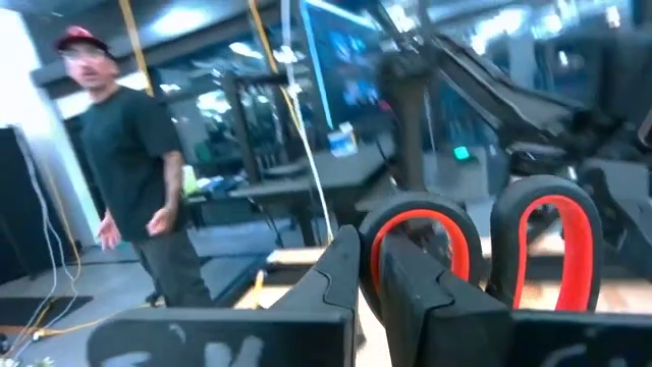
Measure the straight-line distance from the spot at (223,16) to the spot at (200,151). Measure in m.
Roughly 1.34 m.
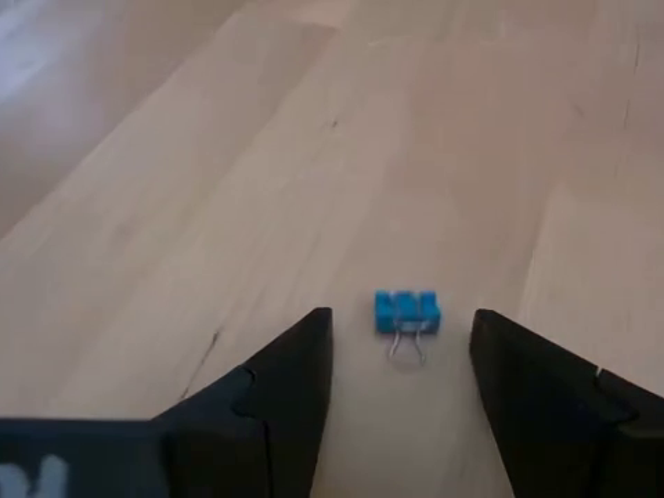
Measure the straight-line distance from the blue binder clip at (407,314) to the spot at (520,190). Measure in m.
Roughly 0.06 m.
